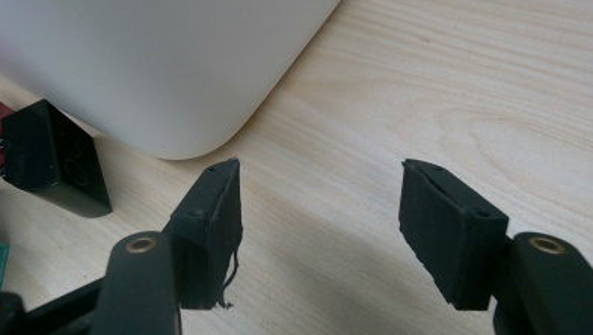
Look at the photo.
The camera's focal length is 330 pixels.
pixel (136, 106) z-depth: 11 cm
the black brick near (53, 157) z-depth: 12 cm
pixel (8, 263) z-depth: 14 cm
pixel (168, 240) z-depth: 6 cm
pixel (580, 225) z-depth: 12 cm
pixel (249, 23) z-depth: 12 cm
